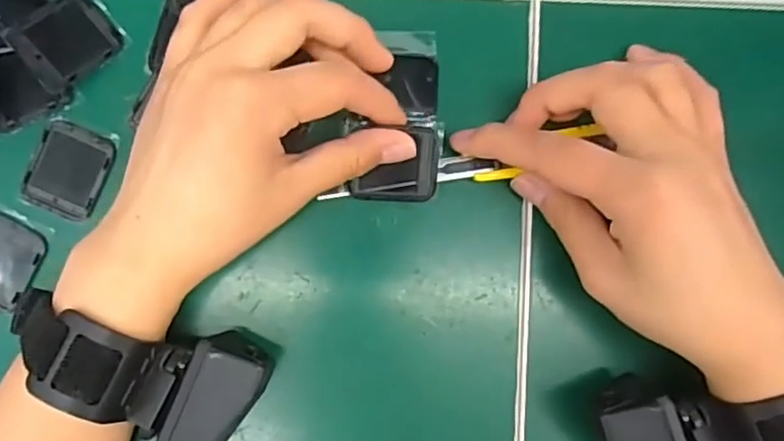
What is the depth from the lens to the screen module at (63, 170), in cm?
27.7
